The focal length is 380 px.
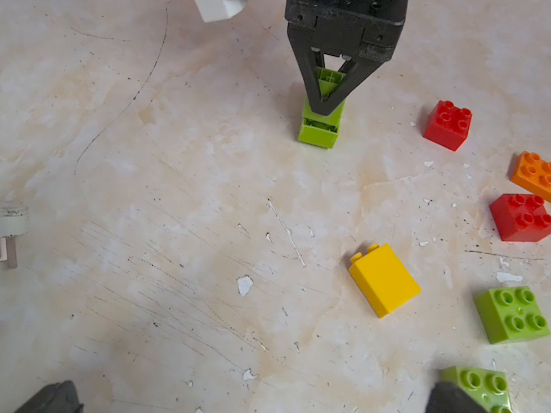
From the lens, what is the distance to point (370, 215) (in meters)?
0.316

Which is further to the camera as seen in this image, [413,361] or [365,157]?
[365,157]

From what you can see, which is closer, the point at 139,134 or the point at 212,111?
the point at 139,134

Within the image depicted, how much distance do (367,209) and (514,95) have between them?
0.746 ft

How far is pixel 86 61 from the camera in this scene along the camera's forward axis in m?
0.345

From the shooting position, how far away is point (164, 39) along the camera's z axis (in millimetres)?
375

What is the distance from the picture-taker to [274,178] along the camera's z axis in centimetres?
31.7

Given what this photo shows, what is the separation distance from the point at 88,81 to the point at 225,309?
23.5cm

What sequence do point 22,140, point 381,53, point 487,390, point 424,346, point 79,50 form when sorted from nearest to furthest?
1. point 381,53
2. point 487,390
3. point 424,346
4. point 22,140
5. point 79,50

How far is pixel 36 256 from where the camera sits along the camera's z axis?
0.254 metres

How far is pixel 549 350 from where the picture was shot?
0.287 metres

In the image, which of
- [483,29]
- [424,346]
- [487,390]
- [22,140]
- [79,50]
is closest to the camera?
[487,390]

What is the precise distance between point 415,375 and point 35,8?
1.534 ft

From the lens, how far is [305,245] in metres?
0.294

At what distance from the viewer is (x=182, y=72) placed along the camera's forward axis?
357 millimetres

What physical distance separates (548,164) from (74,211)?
1.317ft

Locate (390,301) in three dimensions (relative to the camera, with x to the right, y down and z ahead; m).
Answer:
(0.077, 0.060, 0.267)

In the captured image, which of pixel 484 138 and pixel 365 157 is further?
pixel 484 138

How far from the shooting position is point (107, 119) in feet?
1.041

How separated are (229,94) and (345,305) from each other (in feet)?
0.671

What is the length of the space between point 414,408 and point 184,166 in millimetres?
230

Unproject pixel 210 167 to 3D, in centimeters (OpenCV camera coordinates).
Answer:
(-5.6, -3.1, 31.2)

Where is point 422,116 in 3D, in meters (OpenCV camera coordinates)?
(0.142, -0.084, 0.379)
